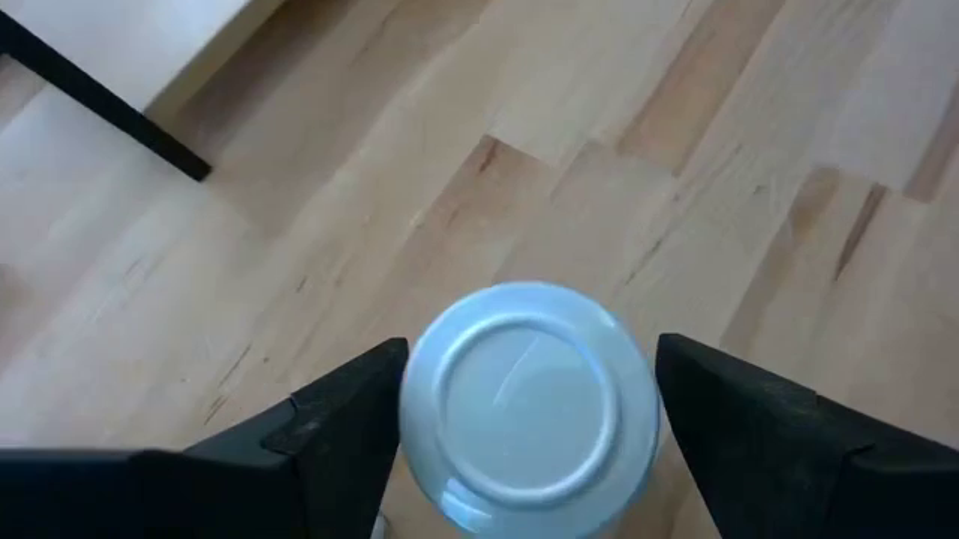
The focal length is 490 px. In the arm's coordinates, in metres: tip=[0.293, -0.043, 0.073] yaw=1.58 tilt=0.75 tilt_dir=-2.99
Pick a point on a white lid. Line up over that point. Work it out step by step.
White lid: at (531, 397)
Spot straight below the gripper: (527, 359)
Offset right in the picture ~ 0.001 m
Offset up in the picture ~ -0.012 m
Picture right, in the arm's axes = (cos(yaw), sin(yaw)) = (cos(1.58), sin(1.58)) = (-0.009, 1.000)
Picture up, in the arm's axes = (-sin(yaw), cos(yaw)) = (-1.000, -0.009)
Move = offset right * picture right + offset up * picture up = 0.001 * (-0.009, 1.000) + (-0.012) * (-1.000, -0.009) = (0.012, 0.001) m
Target = tip + move = (0.293, -0.043) + (0.012, 0.001) = (0.305, -0.042) m
Distance to move = sqrt(0.012**2 + 0.001**2) = 0.012 m
Lined up to begin with (within 0.02 m)? 0.012 < 0.02, so yes
